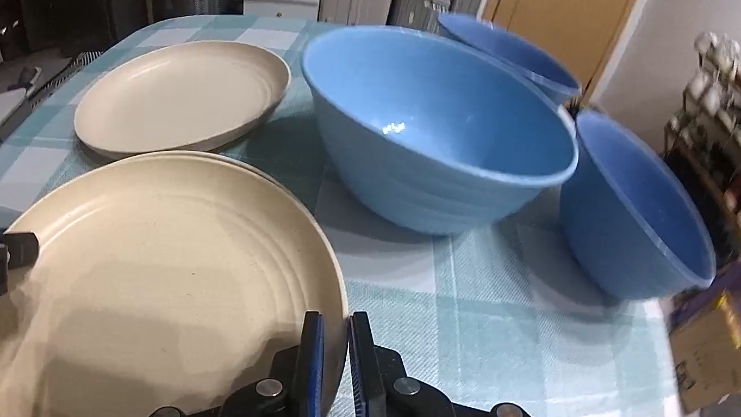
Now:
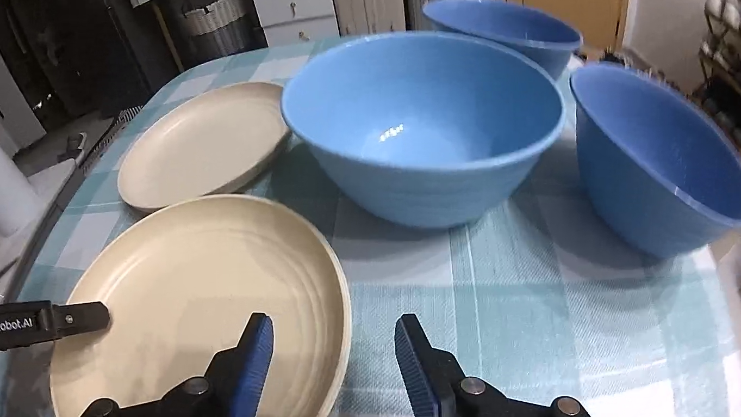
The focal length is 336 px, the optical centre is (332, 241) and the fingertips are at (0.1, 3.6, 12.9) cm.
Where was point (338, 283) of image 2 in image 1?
[334, 270]
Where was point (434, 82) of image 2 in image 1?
[447, 89]
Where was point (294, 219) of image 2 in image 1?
[280, 193]
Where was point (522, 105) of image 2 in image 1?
[531, 137]
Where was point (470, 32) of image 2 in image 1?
[489, 53]
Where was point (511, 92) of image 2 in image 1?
[522, 120]
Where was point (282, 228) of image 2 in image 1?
[265, 200]
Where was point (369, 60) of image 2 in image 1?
[393, 49]
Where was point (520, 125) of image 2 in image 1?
[526, 155]
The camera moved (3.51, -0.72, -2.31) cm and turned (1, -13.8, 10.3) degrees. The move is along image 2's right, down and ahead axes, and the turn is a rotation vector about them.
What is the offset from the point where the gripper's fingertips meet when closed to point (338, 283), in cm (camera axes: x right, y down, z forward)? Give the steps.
In image 1: (334, 270)
Lens distortion: small
Without the rotation = (334, 270) rotated by (-1, 13.8, -10.3) degrees = (422, 269)
Disparity in x = 422 - 338 = 84 px
Pixels from centre = 422 - 332 = 90 px
Depth = (focal length × move right - pixels from centre × move ahead) / disparity = (336 × 3.51 - 90 × (-2.31)) / 84 = (1179.36 - (-207.9)) / 84 = 1387.26 / 84 = 16.5 cm
Right of the camera = (x - centre x) × depth / focal length = (338 - 332) × 16.5 / 336 = 0.3 cm
Down from the camera = (y - centre y) × depth / focal length = (283 - 241) × 16.5 / 336 = 2.1 cm
From the fingertips = (right, down, depth) - fingertips = (0.3, 2.1, 16.5) - (0.1, 3.6, 12.9) = (0.2, -1.5, 3.6) cm
Would the fingertips close on that exact spot? no
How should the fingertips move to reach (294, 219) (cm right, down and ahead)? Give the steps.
In image 1: (280, 193)
Lens distortion: small
Without the rotation = (280, 193) rotated by (-1, 13.8, -10.3) degrees = (354, 202)
Disparity in x = 354 - 294 = 60 px
Pixels from centre = 354 - 332 = 22 px
Depth = (focal length × move right - pixels from centre × move ahead) / disparity = (336 × 3.51 - 22 × (-2.31)) / 60 = (1179.36 - (-50.82)) / 60 = 1230.18 / 60 = 20.5 cm
Right of the camera = (x - centre x) × depth / focal length = (294 - 332) × 20.5 / 336 = -2.3 cm
Down from the camera = (y - centre y) × depth / focal length = (219 - 241) × 20.5 / 336 = -1.3 cm
From the fingertips = (right, down, depth) - fingertips = (-2.3, -1.3, 20.5) - (0.1, 3.6, 12.9) = (-2.4, -4.9, 7.6) cm
Would the fingertips close on that exact spot? no
